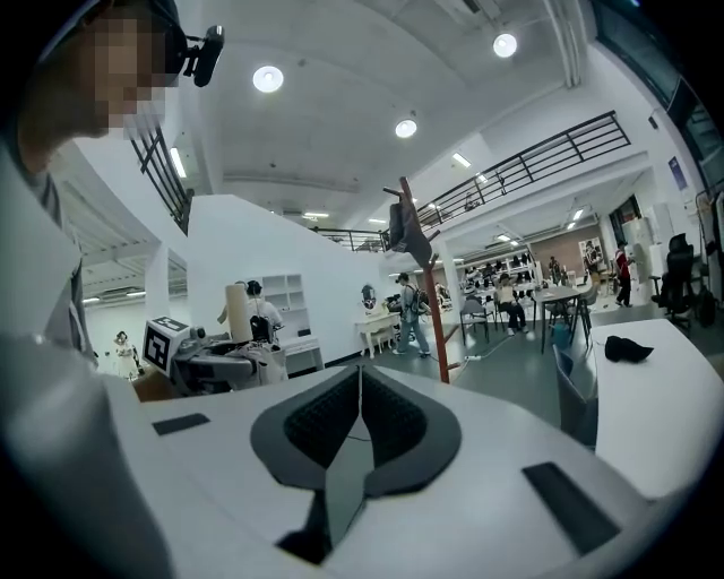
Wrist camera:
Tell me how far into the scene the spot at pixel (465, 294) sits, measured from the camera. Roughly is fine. Depth: 407 cm.
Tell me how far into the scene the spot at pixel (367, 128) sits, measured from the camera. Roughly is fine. Depth: 374 cm.
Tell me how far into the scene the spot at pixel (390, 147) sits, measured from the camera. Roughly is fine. Depth: 442 cm.
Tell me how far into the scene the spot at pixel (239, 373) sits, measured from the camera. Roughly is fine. Depth: 19 cm.
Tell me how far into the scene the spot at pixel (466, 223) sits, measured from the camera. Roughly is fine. Depth: 370 cm.
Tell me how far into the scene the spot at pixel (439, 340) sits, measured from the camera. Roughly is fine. Depth: 58 cm.
